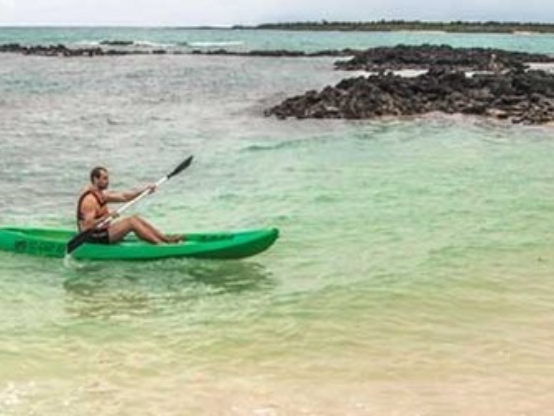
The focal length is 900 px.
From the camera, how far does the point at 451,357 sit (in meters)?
9.70

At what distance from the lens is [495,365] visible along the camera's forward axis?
9517 millimetres

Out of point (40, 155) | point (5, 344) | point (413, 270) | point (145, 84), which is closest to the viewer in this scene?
point (5, 344)

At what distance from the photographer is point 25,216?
1713cm

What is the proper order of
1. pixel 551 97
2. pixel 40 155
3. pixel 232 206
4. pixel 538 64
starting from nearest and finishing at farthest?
pixel 232 206 < pixel 40 155 < pixel 551 97 < pixel 538 64

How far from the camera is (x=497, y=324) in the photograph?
10.9 meters

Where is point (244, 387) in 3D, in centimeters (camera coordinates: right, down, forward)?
(-34, 174, 871)

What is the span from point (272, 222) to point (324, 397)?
834 cm

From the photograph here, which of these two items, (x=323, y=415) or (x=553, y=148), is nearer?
(x=323, y=415)

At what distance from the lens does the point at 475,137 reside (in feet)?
95.2

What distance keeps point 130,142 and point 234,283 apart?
1635cm

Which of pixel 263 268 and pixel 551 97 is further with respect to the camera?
pixel 551 97

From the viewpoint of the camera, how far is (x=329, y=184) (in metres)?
20.5

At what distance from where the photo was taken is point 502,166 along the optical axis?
2334 cm

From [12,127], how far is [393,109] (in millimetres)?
14059

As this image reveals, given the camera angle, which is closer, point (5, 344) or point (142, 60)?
point (5, 344)

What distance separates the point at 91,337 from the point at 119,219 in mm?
3970

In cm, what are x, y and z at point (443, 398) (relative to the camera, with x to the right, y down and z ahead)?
(149, 177, 857)

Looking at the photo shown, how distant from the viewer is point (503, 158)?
24696 millimetres

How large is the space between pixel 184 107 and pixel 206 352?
30.4 meters

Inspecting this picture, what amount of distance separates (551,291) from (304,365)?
4.42 meters

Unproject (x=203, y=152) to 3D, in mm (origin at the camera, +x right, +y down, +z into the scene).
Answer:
(-2219, -1607, 26325)

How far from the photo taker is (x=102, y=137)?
95.0ft
